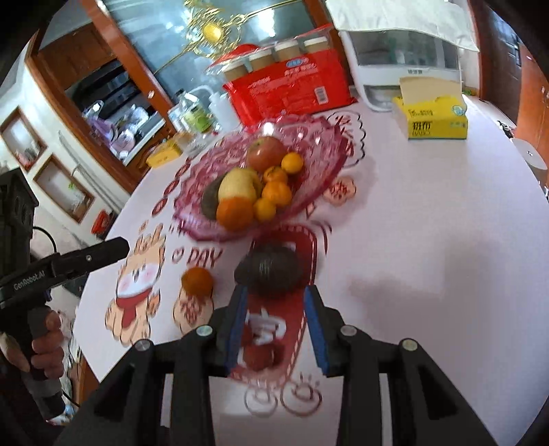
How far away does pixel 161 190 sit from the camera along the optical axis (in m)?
0.533

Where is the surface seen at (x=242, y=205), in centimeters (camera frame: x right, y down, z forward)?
(-3.9, -3.6, 24.3)

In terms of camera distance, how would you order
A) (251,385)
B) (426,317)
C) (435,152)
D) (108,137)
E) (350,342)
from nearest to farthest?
(350,342), (426,317), (251,385), (435,152), (108,137)

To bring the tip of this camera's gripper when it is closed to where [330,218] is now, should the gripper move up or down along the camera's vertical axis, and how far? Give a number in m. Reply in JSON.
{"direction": "up", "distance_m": 0.060}

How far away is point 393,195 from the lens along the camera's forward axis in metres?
0.246

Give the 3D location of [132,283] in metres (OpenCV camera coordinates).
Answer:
(-0.297, 0.098, 0.357)

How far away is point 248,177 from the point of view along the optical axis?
0.278 m

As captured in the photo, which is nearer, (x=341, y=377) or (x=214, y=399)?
(x=341, y=377)

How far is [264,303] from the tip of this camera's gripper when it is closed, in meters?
0.115

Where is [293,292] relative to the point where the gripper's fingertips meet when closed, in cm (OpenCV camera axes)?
(1.9, 2.7, 10.0)

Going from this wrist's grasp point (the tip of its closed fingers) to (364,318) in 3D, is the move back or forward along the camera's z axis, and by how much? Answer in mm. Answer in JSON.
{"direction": "forward", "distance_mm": 54}

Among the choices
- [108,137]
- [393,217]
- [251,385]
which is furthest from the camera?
[108,137]

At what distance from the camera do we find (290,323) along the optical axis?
211 millimetres

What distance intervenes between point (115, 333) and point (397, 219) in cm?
52.7

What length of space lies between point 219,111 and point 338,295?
58.7 centimetres

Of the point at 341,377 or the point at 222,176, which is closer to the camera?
the point at 341,377

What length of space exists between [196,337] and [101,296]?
1.782 ft

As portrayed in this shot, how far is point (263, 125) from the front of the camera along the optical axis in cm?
35.7

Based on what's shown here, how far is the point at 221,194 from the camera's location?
0.279 metres

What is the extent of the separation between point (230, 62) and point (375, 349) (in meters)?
0.546

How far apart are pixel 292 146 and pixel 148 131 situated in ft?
5.406

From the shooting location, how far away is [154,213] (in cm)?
47.4

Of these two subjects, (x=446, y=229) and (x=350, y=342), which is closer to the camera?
(x=350, y=342)

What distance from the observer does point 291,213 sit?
7.87 inches

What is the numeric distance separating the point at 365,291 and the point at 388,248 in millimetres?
56

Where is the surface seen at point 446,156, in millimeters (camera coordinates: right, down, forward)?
(278, -129, 238)

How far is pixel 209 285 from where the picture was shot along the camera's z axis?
0.262m
